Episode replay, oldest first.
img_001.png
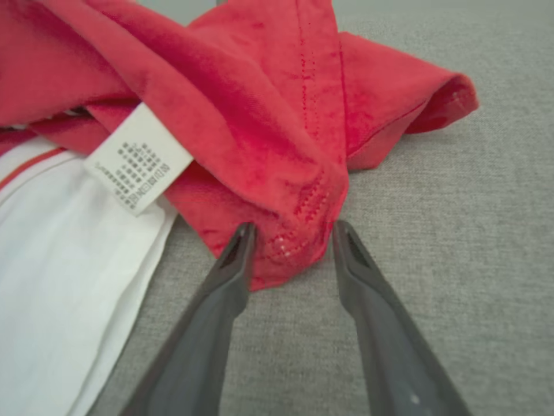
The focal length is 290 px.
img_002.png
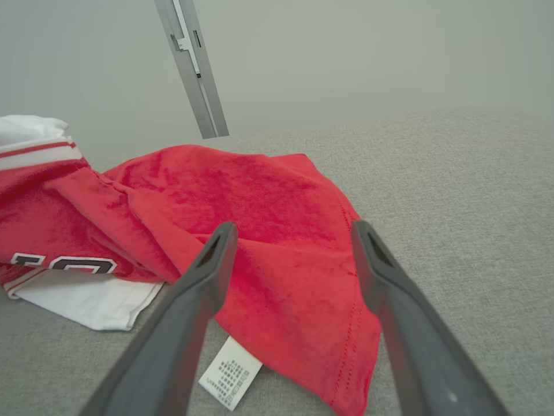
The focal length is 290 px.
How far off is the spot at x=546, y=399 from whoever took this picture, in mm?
134

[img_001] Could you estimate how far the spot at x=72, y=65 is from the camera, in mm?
106

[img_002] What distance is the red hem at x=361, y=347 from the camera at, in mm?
152

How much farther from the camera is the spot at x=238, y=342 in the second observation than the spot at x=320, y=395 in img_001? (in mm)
92

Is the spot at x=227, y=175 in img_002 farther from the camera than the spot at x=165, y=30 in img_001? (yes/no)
Yes

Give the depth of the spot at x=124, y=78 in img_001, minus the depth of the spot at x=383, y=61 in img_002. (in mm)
-573

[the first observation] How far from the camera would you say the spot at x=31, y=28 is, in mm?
104

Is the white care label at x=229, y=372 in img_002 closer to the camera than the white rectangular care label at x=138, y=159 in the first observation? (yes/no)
No

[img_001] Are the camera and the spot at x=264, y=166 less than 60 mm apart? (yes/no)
No

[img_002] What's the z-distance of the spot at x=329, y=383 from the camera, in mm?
143

